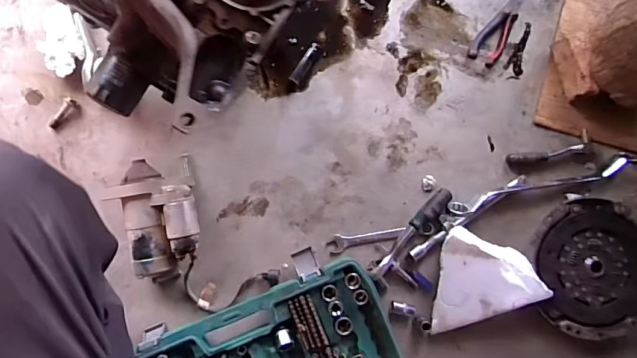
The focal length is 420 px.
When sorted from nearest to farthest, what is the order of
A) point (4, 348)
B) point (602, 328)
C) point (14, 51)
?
point (4, 348)
point (14, 51)
point (602, 328)

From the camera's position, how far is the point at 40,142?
704mm

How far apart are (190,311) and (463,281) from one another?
46.8cm

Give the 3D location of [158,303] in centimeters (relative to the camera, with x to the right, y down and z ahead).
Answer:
(-28.0, 21.7, 71.8)

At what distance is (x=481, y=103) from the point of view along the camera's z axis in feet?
2.559

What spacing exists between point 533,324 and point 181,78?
0.746m

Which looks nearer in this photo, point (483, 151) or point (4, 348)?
point (4, 348)

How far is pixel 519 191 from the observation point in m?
0.776

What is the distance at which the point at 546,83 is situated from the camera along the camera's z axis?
31.05 inches

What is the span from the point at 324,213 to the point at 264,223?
107 mm

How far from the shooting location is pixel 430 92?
770 mm

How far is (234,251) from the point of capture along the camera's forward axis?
0.733 m

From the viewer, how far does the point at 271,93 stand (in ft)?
2.432

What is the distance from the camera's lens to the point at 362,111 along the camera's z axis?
76.5 centimetres

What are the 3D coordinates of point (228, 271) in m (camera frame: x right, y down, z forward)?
(-0.160, 0.163, 0.734)

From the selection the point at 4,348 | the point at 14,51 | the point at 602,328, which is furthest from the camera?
the point at 602,328

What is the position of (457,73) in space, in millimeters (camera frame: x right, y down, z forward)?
(249, -190, 771)

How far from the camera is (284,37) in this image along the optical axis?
73.6cm

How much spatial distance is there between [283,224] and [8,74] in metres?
0.555

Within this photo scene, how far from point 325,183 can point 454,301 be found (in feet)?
0.965

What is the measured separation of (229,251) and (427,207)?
356 millimetres

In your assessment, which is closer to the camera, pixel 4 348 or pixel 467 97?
pixel 4 348

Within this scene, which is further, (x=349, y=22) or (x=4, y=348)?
(x=349, y=22)
